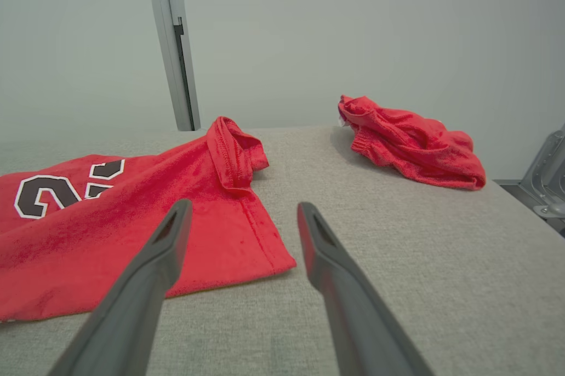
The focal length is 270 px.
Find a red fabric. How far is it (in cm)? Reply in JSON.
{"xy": [405, 141], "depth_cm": 28.4}
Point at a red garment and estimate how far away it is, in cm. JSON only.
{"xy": [38, 274], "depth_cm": 18.7}
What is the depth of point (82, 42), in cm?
60.9
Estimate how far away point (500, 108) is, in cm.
68.2
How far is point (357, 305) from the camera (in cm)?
6.8
